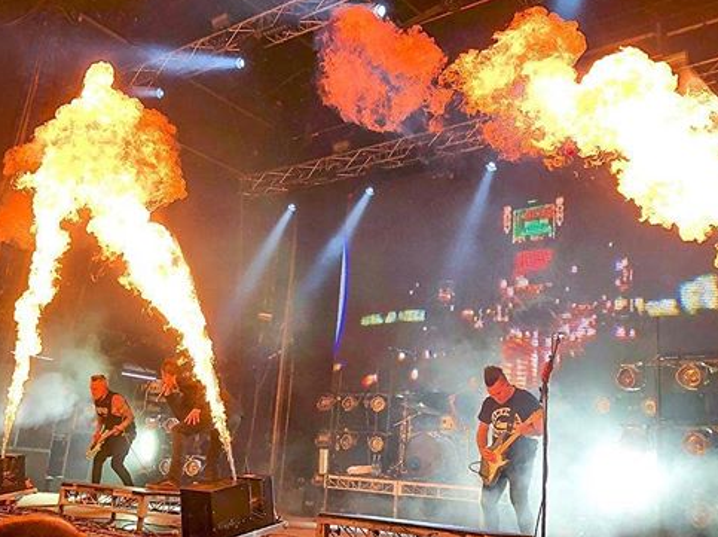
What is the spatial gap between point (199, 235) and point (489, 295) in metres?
6.93

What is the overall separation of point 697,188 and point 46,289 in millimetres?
11320

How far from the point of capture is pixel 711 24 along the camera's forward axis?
1180 centimetres

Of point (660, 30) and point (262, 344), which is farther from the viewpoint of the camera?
point (262, 344)

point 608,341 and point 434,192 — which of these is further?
point 434,192

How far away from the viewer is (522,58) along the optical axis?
10.5 m

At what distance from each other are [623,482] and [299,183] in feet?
31.4

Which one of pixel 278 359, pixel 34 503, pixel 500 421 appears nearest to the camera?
pixel 500 421

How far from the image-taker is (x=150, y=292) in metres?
13.9

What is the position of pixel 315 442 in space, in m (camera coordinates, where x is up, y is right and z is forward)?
(-4.01, -1.00, 15.35)

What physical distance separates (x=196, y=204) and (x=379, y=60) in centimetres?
581

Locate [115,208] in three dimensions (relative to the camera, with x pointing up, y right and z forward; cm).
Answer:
(111, -456, 1227)

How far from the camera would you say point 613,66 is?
29.8ft

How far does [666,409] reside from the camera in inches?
447

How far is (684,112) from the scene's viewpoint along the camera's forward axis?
8780mm

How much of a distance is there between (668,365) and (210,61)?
1054 cm

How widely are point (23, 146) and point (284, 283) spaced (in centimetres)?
701

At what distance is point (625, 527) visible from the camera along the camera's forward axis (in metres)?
11.1

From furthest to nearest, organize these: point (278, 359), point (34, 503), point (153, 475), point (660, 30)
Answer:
1. point (278, 359)
2. point (153, 475)
3. point (660, 30)
4. point (34, 503)

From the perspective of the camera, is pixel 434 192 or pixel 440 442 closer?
pixel 440 442

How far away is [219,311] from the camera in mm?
16010

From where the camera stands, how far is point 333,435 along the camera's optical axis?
49.2ft

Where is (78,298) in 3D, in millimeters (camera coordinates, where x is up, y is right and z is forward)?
(-609, -5780, 13527)
